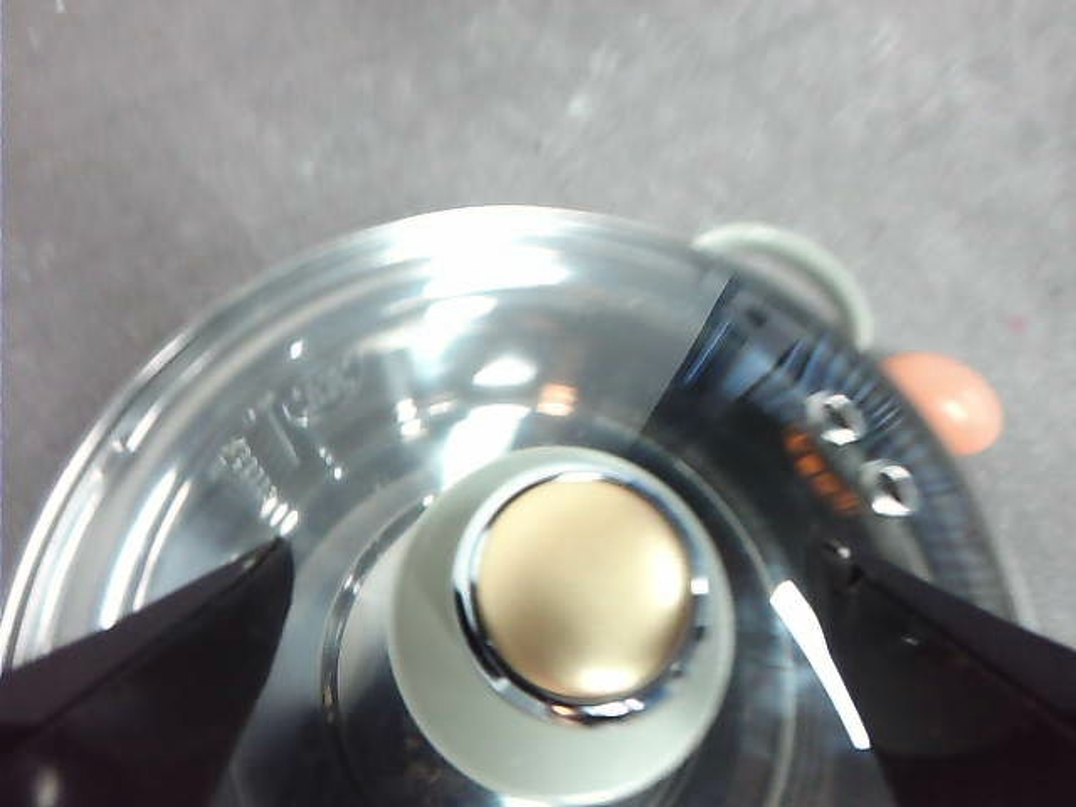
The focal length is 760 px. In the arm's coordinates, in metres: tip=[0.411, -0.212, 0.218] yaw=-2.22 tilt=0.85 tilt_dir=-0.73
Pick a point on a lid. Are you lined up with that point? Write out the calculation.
Lid: at (476, 404)
Spot straight below the gripper: (547, 566)
Gap right in the picture: about -0.016 m
Gap up in the picture: about 0.084 m
Picture right, in the arm's axes = (cos(yaw), sin(yaw)) = (cos(-2.22), sin(-2.22)) = (-0.605, -0.797)
Picture up, in the arm's axes = (-sin(yaw), cos(yaw)) = (0.797, -0.605)
Move = gap right * picture right + gap up * picture up = -0.016 * (-0.605, -0.797) + 0.084 * (0.797, -0.605) = (0.077, -0.038) m
Target = tip + move = (0.411, -0.212) + (0.077, -0.038) = (0.488, -0.250) m
Distance to move = sqrt(0.077^2 + (-0.038)^2) = 0.086 m
Lined up (within 0.02 m)? 0.086 >= 0.02, so no
